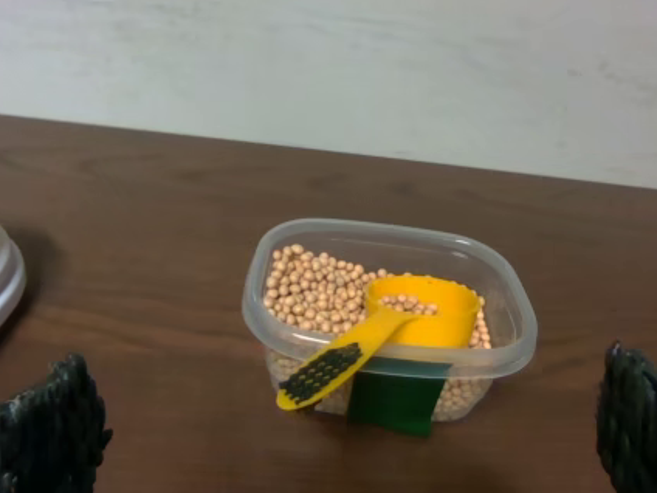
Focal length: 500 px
Input: The scoop at (442,330), relative to the gripper: left side or right side?
1. left
2. right
Output: 2
Input: How far forward is the scoop at (442,330), measured from the fingertips along where the gripper points?
1. 15.0 centimetres
2. 28.0 centimetres
Output: 1
